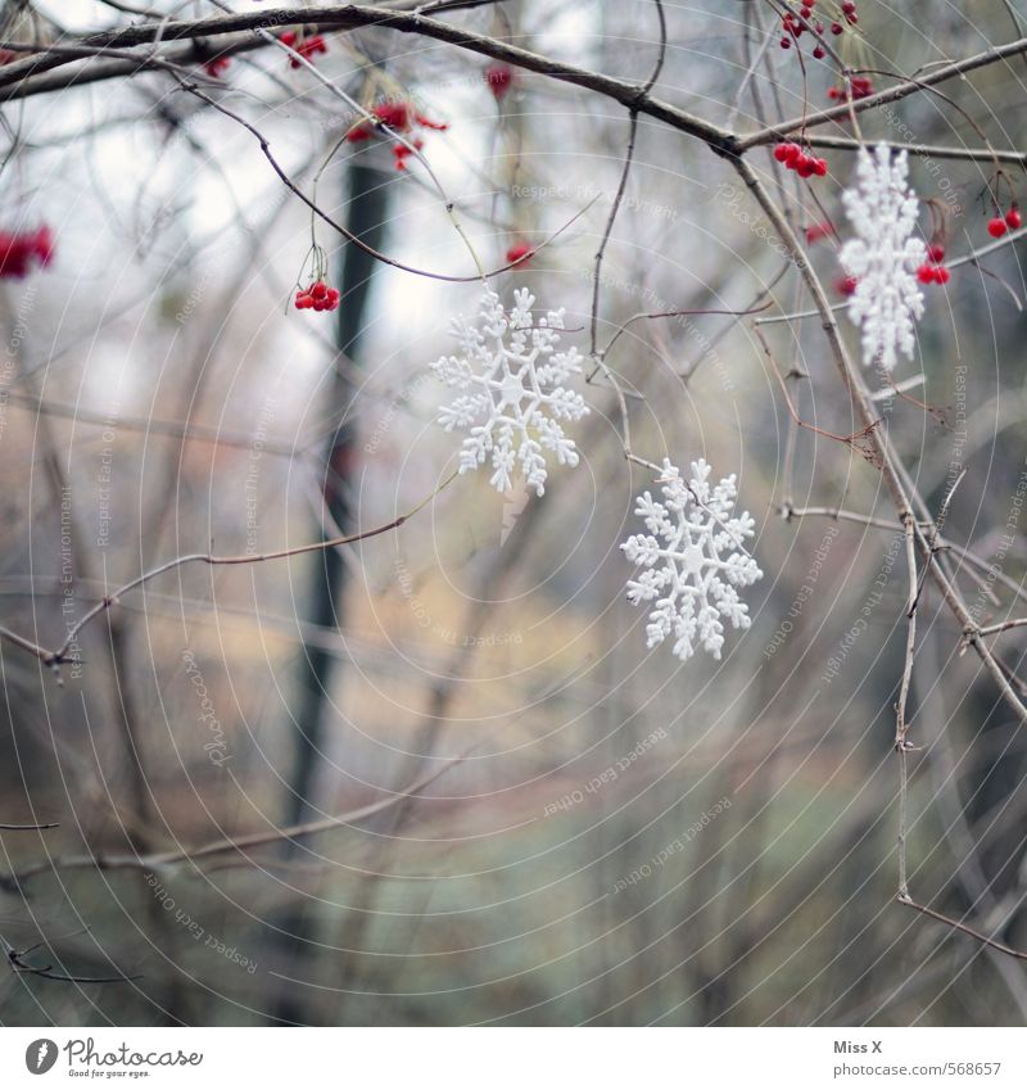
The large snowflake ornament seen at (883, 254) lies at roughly 563 mm from the camera.
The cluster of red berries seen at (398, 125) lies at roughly 560 mm from the camera.
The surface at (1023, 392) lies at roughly 687 mm from the camera.
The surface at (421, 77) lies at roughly 561 mm from the camera.
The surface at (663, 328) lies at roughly 609 mm from the camera.
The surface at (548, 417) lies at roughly 554 mm from the camera.
